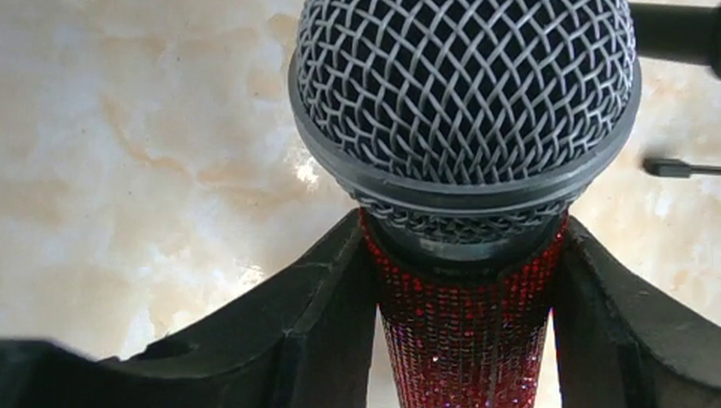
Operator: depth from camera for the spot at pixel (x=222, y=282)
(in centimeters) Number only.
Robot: 24.1
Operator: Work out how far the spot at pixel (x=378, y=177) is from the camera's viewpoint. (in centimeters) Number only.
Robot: 8.9
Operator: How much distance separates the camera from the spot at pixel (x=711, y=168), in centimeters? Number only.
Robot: 32.8
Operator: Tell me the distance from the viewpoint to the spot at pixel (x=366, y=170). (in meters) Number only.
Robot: 0.090
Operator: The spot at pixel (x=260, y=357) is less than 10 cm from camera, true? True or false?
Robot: true
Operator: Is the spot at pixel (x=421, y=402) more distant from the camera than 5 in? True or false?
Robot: true
